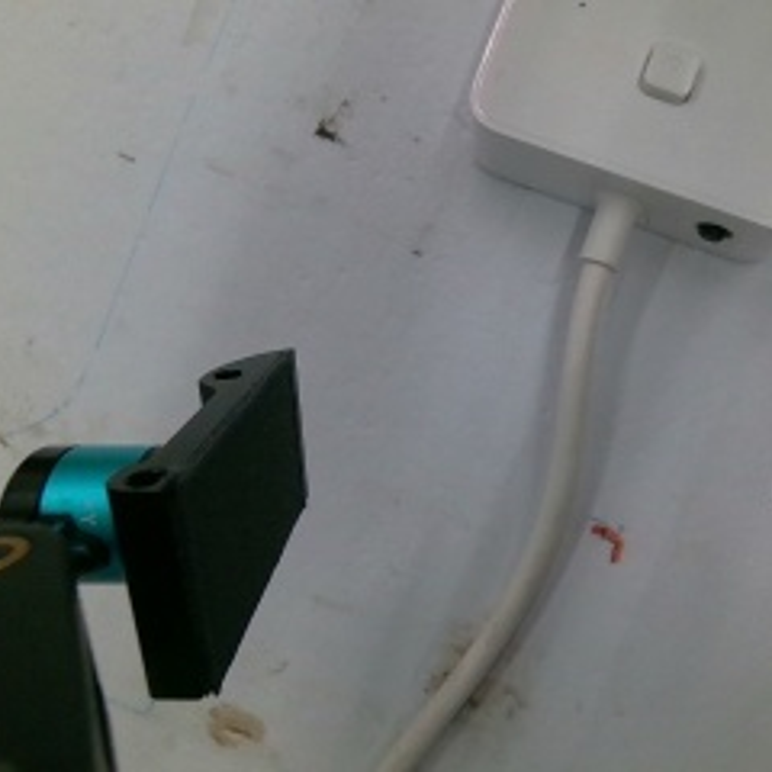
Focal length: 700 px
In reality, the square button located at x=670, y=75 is 12 millimeters wide.
